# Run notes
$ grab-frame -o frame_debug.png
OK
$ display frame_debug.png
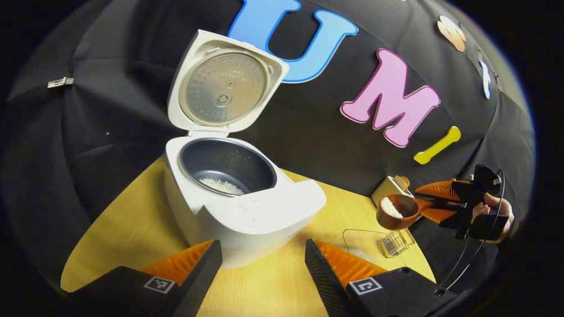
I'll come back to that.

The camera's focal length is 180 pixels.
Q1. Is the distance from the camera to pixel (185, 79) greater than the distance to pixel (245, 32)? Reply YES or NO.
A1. NO.

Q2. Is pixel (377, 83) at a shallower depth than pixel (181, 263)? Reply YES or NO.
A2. NO.

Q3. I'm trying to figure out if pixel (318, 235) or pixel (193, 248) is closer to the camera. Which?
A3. pixel (193, 248)

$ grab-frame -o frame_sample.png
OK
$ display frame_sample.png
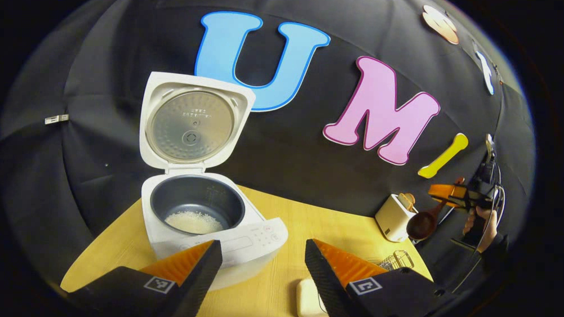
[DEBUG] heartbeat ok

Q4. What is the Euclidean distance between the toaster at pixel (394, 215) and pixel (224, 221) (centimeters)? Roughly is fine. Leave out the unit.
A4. 68

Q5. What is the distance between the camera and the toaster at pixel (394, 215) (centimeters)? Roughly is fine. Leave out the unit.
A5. 64

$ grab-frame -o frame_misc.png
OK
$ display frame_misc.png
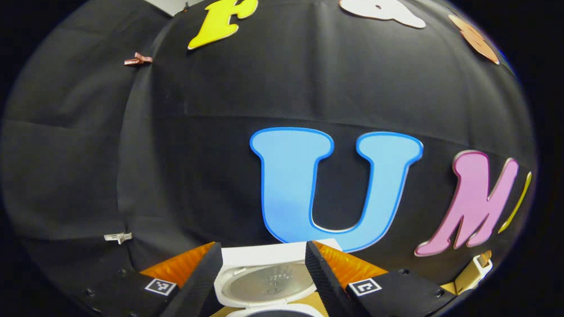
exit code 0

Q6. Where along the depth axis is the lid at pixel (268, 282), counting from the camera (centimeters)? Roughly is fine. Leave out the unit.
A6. 26

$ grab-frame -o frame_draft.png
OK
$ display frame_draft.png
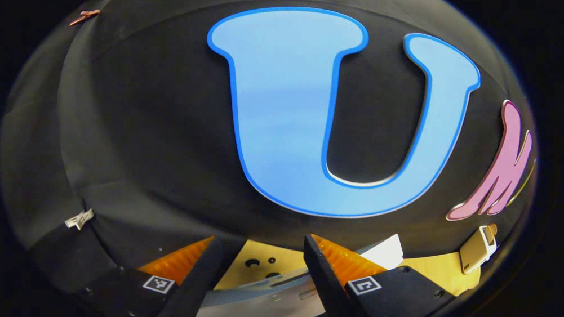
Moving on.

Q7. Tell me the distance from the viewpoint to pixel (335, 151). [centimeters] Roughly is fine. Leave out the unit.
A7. 18

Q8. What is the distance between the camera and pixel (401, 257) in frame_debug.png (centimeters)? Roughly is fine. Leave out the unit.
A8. 49

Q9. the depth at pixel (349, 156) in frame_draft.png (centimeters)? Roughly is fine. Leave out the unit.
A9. 18

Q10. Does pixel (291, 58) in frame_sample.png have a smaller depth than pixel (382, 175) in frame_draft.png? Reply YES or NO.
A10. NO.

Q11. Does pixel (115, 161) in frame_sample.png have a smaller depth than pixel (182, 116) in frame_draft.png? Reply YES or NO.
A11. NO.

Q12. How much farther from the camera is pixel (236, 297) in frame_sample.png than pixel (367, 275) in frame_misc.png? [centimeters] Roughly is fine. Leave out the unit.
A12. 18

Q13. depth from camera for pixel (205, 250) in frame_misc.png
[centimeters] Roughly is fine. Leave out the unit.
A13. 11

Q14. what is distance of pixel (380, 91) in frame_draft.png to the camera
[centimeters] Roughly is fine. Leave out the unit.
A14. 14

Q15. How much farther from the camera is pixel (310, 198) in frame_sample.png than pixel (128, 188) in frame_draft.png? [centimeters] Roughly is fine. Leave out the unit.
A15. 37

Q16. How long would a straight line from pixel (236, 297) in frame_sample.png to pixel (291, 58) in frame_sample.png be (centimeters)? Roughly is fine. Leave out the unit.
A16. 63

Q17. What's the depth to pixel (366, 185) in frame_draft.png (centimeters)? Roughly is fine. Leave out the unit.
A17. 19

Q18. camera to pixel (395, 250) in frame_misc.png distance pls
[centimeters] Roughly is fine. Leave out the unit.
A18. 31

